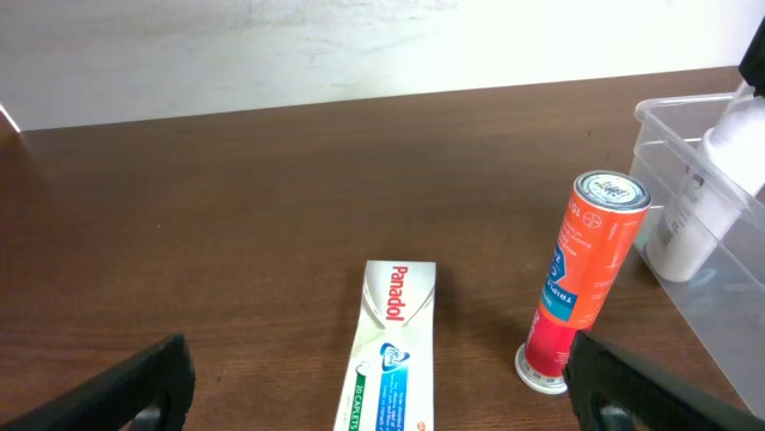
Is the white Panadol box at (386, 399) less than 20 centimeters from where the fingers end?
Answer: yes
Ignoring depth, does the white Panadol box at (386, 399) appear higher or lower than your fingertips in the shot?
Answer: lower
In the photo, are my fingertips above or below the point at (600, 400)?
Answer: above
